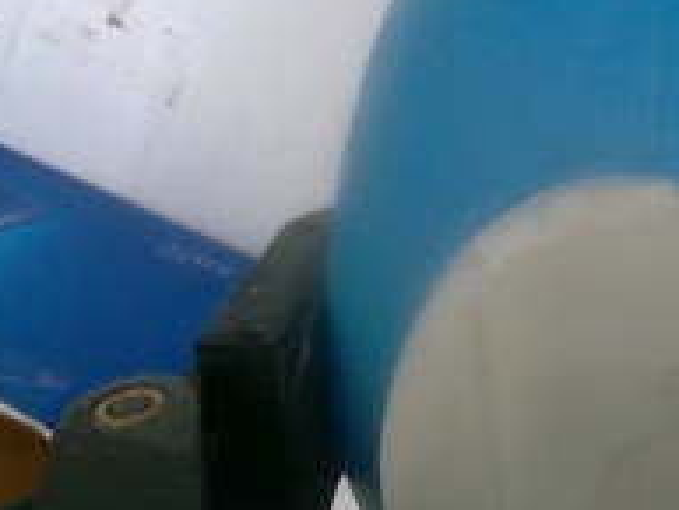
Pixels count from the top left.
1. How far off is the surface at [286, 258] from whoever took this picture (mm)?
95 millimeters
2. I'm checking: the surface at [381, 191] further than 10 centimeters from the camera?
Nope
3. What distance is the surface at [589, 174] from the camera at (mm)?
62 millimeters
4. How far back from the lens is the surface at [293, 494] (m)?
0.08 meters
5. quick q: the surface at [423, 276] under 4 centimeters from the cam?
Nope
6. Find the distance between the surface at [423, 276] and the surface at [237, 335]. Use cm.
2 centimeters
